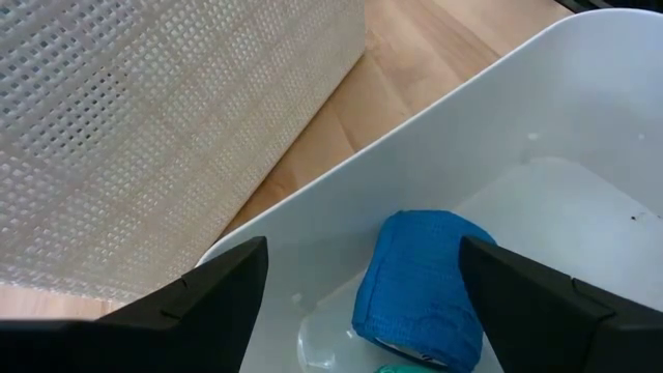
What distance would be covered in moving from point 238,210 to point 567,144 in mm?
193

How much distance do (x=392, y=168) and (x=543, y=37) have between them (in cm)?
7.8

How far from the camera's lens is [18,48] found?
10.3 cm

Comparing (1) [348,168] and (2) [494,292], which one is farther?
(1) [348,168]

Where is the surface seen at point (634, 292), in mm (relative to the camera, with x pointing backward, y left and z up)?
(-142, -129, -44)

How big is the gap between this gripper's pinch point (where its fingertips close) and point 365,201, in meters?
0.035

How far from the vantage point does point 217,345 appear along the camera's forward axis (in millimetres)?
71

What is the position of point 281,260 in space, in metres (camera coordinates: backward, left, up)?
(-0.138, 0.022, -0.029)

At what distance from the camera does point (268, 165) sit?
8.86 inches

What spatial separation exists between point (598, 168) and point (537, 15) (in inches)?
5.68

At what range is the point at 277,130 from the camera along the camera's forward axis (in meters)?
0.218

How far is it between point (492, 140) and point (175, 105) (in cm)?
14.9

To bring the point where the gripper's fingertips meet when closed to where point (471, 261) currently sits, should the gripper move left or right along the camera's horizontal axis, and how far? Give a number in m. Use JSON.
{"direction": "right", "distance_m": 0.030}

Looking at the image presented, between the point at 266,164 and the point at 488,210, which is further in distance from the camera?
the point at 266,164

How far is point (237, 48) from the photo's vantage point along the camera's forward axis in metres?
0.168

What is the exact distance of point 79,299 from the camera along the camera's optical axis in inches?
8.47

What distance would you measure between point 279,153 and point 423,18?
173mm

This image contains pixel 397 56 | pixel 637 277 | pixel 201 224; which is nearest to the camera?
pixel 637 277

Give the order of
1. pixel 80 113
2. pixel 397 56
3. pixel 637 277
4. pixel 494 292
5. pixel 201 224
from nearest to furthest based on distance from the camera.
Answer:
pixel 494 292, pixel 80 113, pixel 637 277, pixel 201 224, pixel 397 56

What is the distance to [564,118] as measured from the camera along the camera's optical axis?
0.540ft

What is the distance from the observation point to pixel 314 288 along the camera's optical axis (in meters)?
0.169

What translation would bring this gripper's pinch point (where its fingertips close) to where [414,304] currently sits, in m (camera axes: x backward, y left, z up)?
(-0.013, -0.019, -0.023)

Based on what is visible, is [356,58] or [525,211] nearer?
[525,211]

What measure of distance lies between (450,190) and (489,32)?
0.510 ft

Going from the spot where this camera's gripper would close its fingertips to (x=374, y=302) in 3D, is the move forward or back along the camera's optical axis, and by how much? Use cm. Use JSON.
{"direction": "forward", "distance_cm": 2.2}

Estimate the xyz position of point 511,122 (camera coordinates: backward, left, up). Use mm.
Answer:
(-159, -84, 32)

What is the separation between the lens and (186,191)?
0.176 m
